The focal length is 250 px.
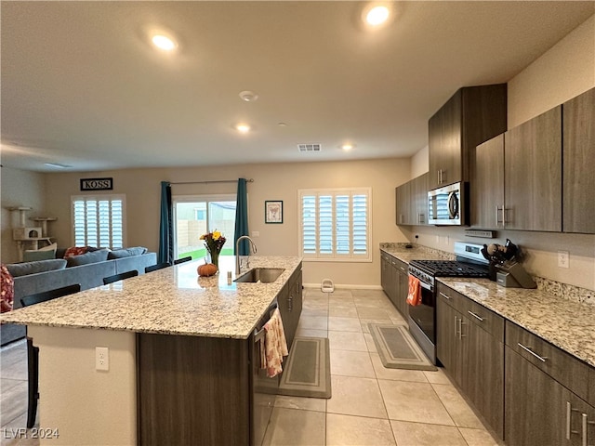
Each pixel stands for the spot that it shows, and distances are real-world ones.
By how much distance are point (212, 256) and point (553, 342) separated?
8.27 ft

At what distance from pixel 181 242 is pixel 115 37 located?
4.89 metres

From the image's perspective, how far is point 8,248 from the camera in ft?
18.2

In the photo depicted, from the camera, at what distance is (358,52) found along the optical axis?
1.83m

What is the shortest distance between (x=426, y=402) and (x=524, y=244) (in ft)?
5.09

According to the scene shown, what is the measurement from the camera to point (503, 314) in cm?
146

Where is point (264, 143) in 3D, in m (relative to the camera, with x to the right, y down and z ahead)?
(-0.53, -1.29, 3.98)

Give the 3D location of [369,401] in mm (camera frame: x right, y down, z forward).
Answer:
(584, 1451, 1995)

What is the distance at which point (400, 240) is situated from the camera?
16.6 feet

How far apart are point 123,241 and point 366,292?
5.77 meters

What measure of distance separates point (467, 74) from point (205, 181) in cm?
502

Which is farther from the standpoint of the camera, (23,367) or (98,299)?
(23,367)

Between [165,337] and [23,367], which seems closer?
[165,337]

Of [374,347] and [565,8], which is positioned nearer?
[565,8]

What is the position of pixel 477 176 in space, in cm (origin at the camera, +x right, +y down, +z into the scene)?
(162, -42, 222)

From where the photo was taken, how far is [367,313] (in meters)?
3.81

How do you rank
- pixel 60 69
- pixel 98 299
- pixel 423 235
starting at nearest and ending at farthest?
pixel 98 299 → pixel 60 69 → pixel 423 235

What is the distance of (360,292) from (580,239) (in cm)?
359

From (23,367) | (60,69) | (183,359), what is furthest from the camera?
(23,367)

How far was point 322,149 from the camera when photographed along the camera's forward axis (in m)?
4.30

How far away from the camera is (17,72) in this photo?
2.04 meters

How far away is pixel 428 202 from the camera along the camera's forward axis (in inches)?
129

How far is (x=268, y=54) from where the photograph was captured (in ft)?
6.04
